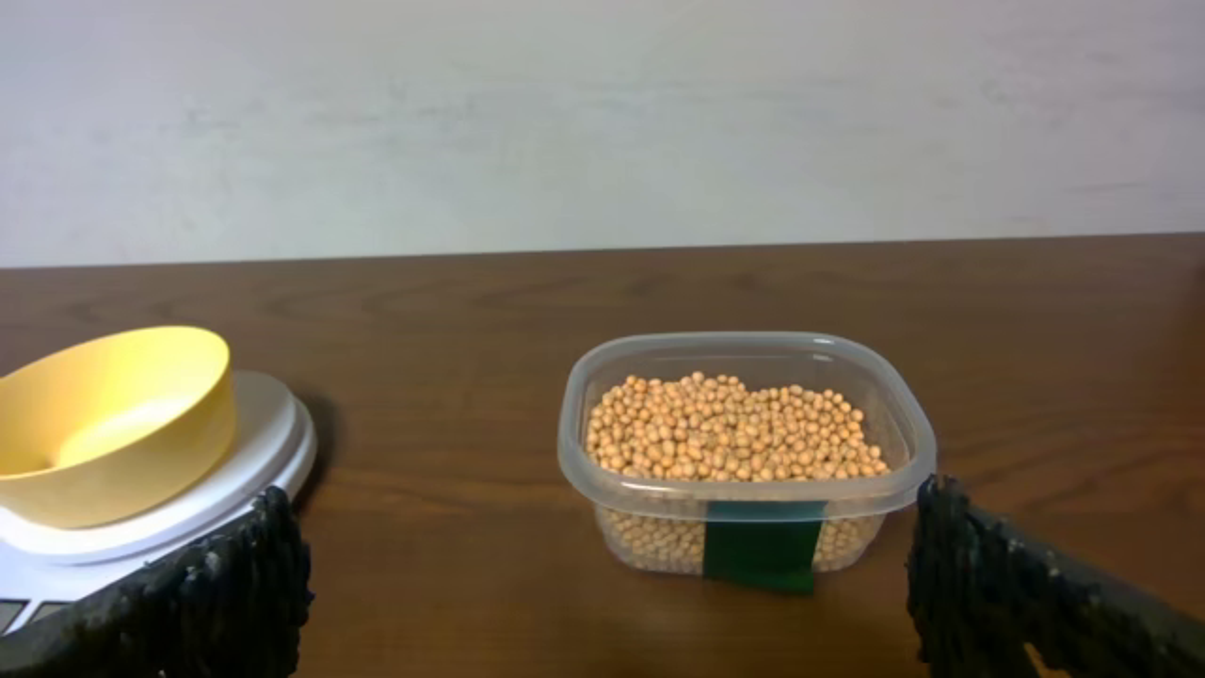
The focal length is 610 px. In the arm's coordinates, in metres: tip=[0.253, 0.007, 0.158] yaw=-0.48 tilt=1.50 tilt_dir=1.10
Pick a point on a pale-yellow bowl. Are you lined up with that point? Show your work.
Pale-yellow bowl: at (119, 405)
Where the gripper would land if lowered vertically: below the picture
Gap right in the picture: about -0.274 m
Gap up in the picture: about 0.207 m
Picture right, in the arm's axes = (cos(yaw), sin(yaw)) = (cos(-0.48), sin(-0.48)) = (0.887, -0.462)
Picture up, in the arm's axes = (-sin(yaw), cos(yaw)) = (0.462, 0.887)
Move = gap right * picture right + gap up * picture up = -0.274 * (0.887, -0.462) + 0.207 * (0.462, 0.887) = (-0.147, 0.310) m
Goal = tip + move = (0.253, 0.007) + (-0.147, 0.310) = (0.106, 0.317) m
Distance to move = sqrt((-0.147)^2 + 0.310^2) = 0.343 m
Lined up (within 0.02 m)? 0.343 >= 0.02, so no
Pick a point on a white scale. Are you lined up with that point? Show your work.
White scale: at (61, 564)
Where the gripper would land if lowered vertically: below the picture
Gap right in the picture: about -0.252 m
Gap up in the picture: about 0.121 m
Picture right, in the arm's axes = (cos(yaw), sin(yaw)) = (cos(-0.48), sin(-0.48)) = (0.887, -0.462)
Picture up, in the arm's axes = (-sin(yaw), cos(yaw)) = (0.462, 0.887)
Move = gap right * picture right + gap up * picture up = -0.252 * (0.887, -0.462) + 0.121 * (0.462, 0.887) = (-0.168, 0.224) m
Goal = tip + move = (0.253, 0.007) + (-0.168, 0.224) = (0.085, 0.231) m
Distance to move = sqrt((-0.168)^2 + 0.224^2) = 0.280 m
Lined up (within 0.02 m)? 0.280 >= 0.02, so no
